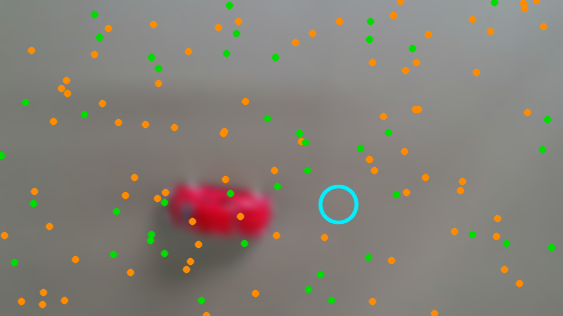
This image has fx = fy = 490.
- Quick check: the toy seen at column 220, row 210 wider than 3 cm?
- yes
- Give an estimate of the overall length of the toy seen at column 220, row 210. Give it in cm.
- approximately 10.7 cm
